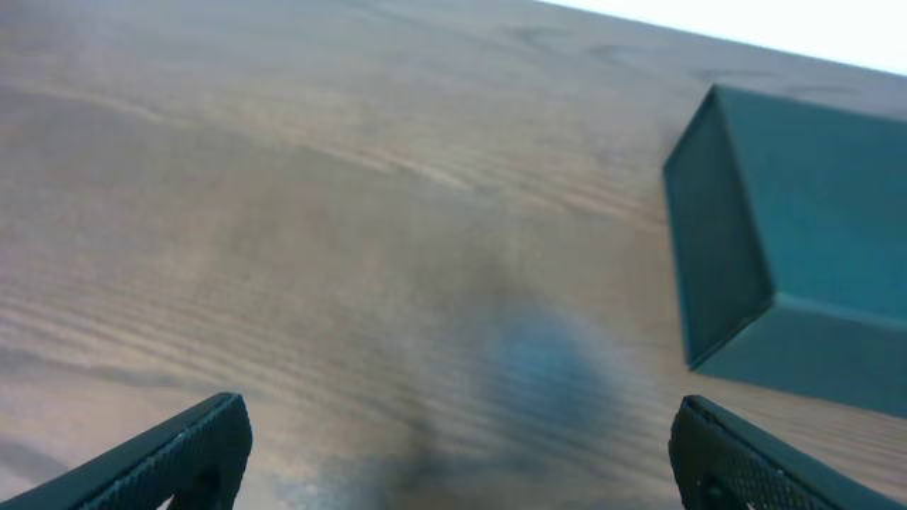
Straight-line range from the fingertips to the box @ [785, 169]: 10.5 in.
